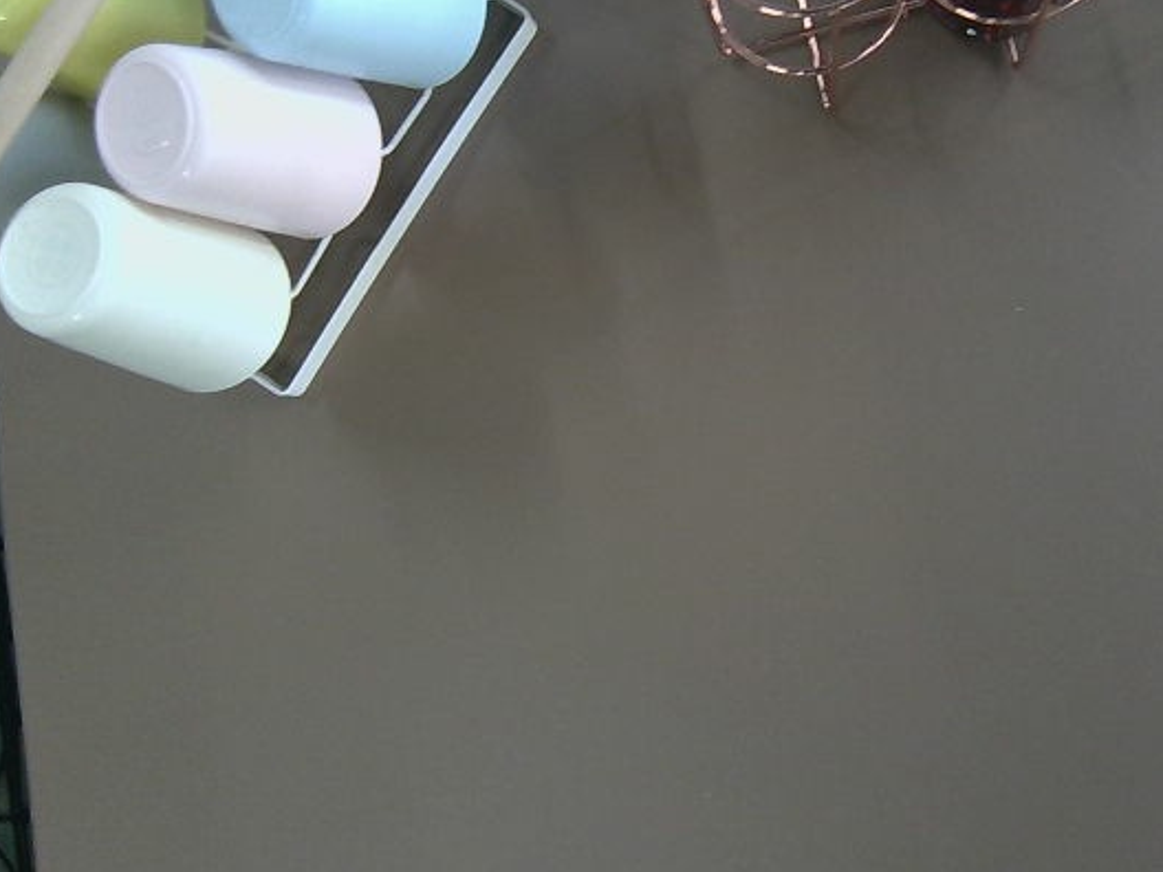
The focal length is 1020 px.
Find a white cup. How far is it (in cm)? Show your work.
Pixel: (177, 298)
Edges: (120, 366), (165, 209)
Size in pixels = √((165 - 120)² + (366 - 209)²) = 163 px
True size ≈ 6.2 cm
Distance = focal length × true size / size in pixels = 1020 × 6.2 / 163 = 38.8 cm
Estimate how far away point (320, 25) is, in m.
0.381
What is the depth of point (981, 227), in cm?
47.4
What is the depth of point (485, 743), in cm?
48.0
